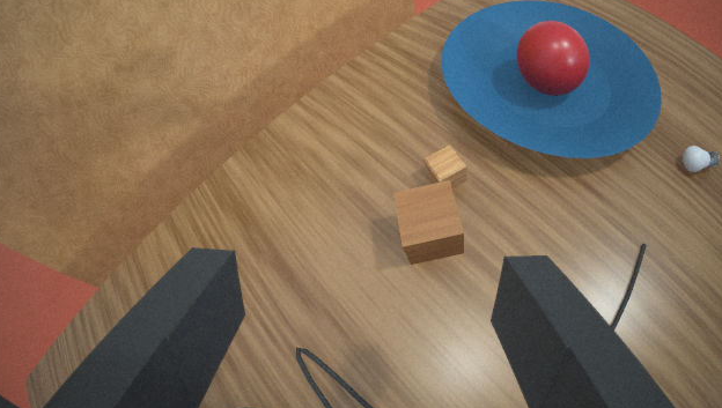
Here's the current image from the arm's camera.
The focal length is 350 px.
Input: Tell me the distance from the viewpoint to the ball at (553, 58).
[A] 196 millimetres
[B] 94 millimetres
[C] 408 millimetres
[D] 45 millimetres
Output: [A]
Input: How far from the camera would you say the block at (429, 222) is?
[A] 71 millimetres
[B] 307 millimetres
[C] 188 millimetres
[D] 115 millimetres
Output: [C]
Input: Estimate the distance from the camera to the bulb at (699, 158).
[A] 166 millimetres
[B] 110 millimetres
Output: [A]
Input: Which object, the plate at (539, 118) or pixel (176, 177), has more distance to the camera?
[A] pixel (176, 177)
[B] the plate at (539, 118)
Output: [A]
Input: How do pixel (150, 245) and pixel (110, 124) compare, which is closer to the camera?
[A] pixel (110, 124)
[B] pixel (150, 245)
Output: [B]
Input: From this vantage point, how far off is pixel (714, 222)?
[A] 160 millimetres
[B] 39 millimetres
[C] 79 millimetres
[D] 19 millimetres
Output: [A]
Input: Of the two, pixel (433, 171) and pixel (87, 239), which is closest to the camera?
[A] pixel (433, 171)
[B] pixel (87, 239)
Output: [A]
